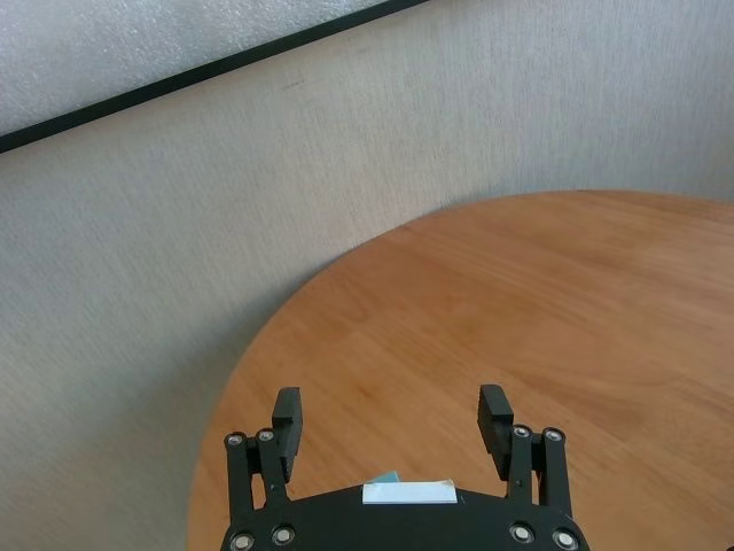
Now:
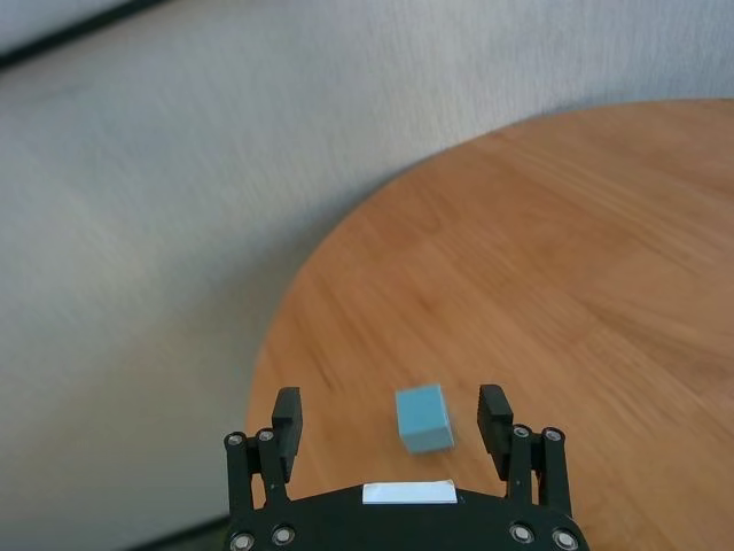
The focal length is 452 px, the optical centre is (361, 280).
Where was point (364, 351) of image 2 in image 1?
[310, 450]
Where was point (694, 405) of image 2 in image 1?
[623, 452]
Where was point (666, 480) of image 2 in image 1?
[618, 528]
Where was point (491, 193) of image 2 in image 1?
[410, 280]
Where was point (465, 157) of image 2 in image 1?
[380, 250]
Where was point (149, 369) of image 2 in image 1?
[45, 514]
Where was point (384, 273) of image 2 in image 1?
[320, 367]
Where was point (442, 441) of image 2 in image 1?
hidden
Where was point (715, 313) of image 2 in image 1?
[618, 366]
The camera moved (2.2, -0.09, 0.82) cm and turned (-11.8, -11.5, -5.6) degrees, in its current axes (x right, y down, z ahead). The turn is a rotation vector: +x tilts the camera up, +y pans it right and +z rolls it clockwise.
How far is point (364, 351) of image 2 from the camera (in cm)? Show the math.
In image 1: (310, 450)
Lens distortion: small
Without the rotation = (310, 450) rotated by (11.8, 11.5, 5.6) degrees = (390, 348)
Shift in x = 390 - 364 = 26 px
Pixels from centre = 390 - 361 = 29 px
Depth = (focal length × move right - pixels from centre × move ahead) / shift = (452 × 2.2 - 29 × 0.82) / 26 = (994.4 - 23.78) / 26 = 970.62 / 26 = 37.3 cm
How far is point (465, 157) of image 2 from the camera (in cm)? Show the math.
In image 1: (380, 250)
Lens distortion: small
Without the rotation = (380, 250) rotated by (11.8, 11.5, 5.6) degrees = (483, 158)
Shift in x = 483 - 465 = 18 px
Pixels from centre = 483 - 361 = 122 px
Depth = (focal length × move right - pixels from centre × move ahead) / shift = (452 × 2.2 - 122 × 0.82) / 18 = (994.4 - 100.04) / 18 = 894.36 / 18 = 49.7 cm
